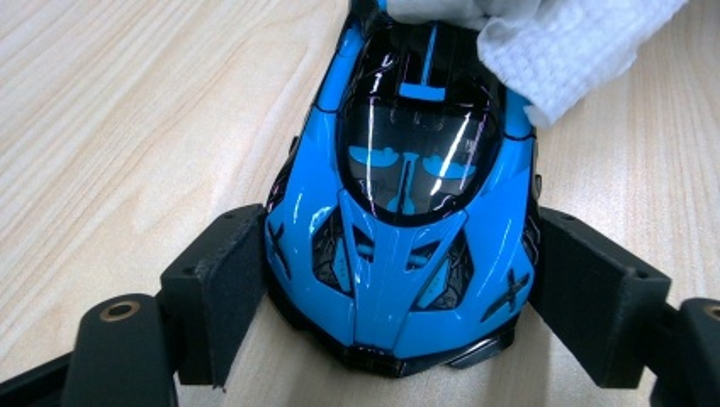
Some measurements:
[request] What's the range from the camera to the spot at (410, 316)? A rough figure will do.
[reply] Approximately 83 mm.
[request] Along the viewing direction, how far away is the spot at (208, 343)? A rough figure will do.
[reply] It's 62 mm away.
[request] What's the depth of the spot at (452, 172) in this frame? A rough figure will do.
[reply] The spot at (452, 172) sits about 87 mm away.
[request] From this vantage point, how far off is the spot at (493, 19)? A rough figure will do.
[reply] Roughly 94 mm from the viewpoint.
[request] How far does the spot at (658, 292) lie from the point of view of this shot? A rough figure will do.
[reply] It's 58 mm away.
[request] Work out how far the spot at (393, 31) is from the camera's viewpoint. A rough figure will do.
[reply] Its depth is about 95 mm.
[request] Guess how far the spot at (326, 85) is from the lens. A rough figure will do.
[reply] About 97 mm.
